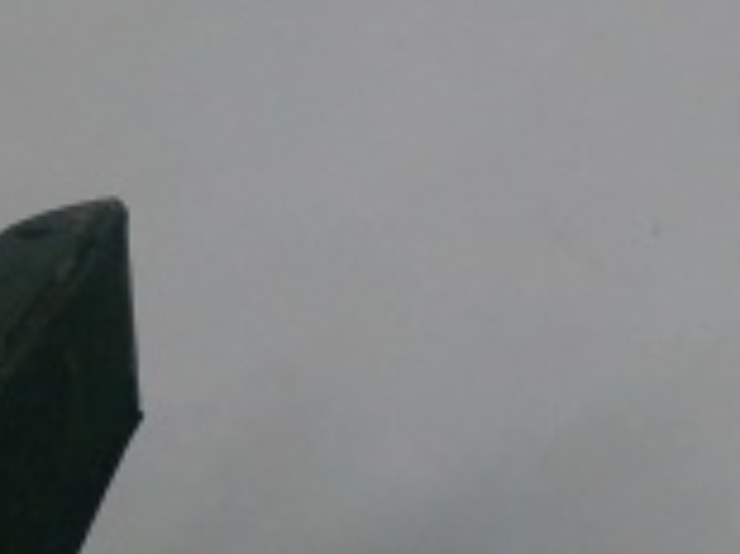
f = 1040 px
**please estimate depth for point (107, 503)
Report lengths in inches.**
6.6 in.

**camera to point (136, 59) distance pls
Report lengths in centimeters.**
23.5 cm.

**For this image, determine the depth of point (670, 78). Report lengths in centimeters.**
23.3 cm.

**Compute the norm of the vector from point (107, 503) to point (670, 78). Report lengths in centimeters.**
15.2 cm.

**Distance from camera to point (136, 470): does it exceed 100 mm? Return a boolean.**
True

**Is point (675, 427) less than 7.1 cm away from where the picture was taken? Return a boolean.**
False

